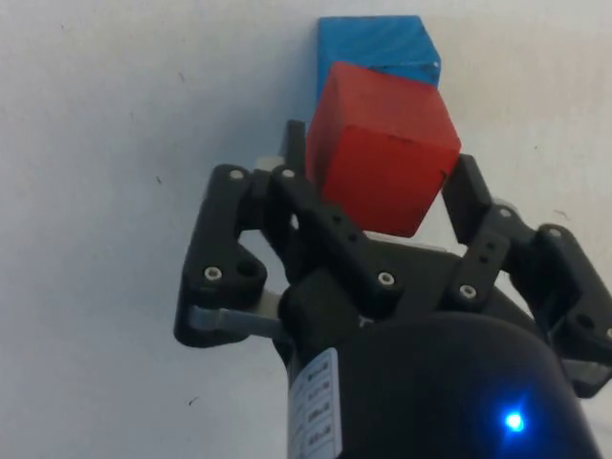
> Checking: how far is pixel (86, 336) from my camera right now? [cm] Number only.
44.4
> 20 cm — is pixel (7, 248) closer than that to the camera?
No
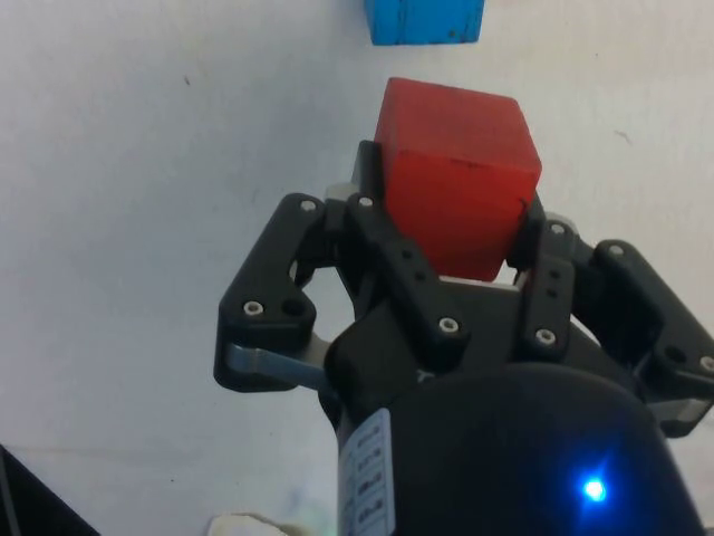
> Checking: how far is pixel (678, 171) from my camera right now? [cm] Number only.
43.6
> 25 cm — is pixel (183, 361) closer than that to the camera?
No
